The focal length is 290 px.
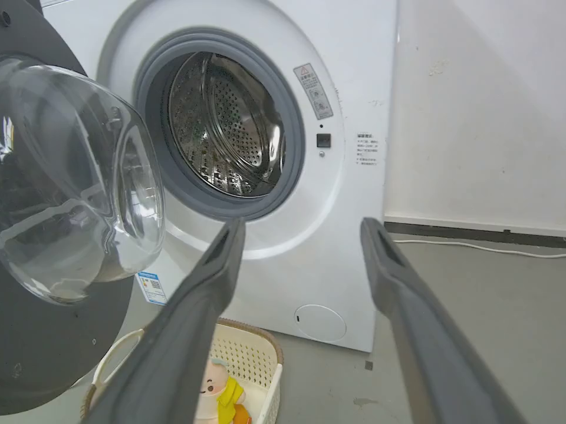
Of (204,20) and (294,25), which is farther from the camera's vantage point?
(204,20)

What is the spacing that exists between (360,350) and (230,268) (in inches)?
26.04

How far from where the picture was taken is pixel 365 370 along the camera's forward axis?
0.612 metres

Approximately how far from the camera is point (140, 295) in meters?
0.872

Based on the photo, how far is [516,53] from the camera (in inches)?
27.26

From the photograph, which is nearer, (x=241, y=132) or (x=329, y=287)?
(x=329, y=287)

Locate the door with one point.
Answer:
(8,341)

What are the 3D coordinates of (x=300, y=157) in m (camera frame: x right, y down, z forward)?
(0.028, -0.090, 0.473)

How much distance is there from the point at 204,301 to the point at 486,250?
1078 millimetres

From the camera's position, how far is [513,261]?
33.30 inches

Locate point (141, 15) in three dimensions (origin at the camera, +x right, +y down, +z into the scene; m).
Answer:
(-0.224, -0.311, 0.454)

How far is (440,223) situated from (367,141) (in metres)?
0.719

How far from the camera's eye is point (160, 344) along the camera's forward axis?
0.066m

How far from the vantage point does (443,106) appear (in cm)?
81.0

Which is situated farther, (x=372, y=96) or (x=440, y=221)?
(x=440, y=221)

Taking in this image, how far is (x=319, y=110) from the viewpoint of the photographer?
42.6 cm

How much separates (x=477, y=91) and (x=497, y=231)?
45.6 centimetres

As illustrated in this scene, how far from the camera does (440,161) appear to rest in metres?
0.883
